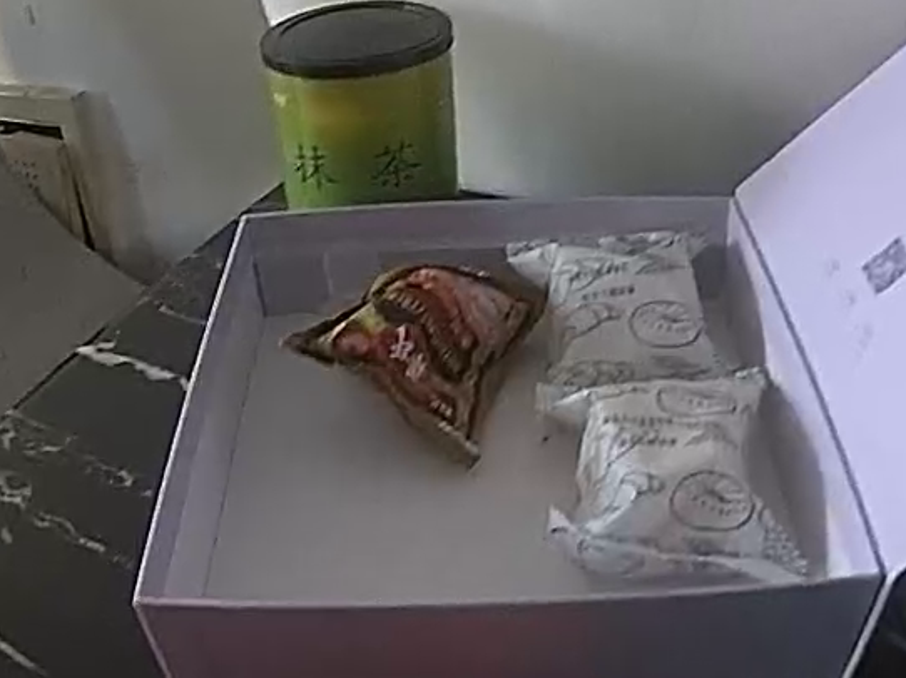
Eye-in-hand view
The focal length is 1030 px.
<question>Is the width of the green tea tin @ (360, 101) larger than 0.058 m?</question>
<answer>Yes.</answer>
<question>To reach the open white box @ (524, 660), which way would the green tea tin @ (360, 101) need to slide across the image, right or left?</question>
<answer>Right.</answer>
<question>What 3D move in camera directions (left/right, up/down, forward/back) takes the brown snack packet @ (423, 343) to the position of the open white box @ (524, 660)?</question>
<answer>0.032 m to the right, 0.107 m down, 0.090 m back.</answer>
